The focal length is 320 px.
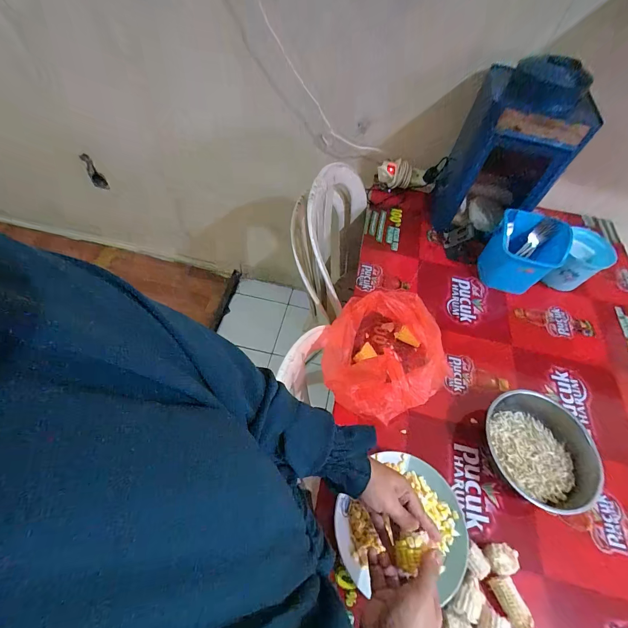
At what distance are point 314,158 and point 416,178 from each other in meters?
0.384

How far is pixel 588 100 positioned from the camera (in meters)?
0.647

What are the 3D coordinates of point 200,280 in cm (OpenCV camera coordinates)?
(-58.6, -17.3, 163.2)

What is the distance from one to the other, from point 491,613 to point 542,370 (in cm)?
49.5

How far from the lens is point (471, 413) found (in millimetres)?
644

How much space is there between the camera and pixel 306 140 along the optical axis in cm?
107.1

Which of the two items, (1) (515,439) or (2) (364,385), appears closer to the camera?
(2) (364,385)

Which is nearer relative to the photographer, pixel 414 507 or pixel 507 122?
pixel 414 507

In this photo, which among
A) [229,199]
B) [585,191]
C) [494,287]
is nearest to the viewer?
[494,287]

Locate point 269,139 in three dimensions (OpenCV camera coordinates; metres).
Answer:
(-0.155, -0.608, 1.097)

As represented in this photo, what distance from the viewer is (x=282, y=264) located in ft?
5.190

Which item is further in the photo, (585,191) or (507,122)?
(585,191)

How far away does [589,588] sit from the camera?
51.4 cm

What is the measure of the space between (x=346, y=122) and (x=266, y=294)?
89.0 centimetres

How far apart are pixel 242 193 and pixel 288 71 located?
790 mm

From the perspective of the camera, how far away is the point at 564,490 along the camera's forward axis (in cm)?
55.2

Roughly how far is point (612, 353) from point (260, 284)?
1379mm

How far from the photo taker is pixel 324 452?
0.401 meters

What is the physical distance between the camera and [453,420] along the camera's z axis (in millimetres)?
636

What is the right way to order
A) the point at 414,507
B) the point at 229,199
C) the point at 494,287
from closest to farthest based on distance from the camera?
the point at 414,507, the point at 494,287, the point at 229,199

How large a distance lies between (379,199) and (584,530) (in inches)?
36.62

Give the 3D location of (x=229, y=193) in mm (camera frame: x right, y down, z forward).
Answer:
(-397, -570, 1485)

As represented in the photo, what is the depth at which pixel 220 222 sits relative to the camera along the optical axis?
145.2 centimetres
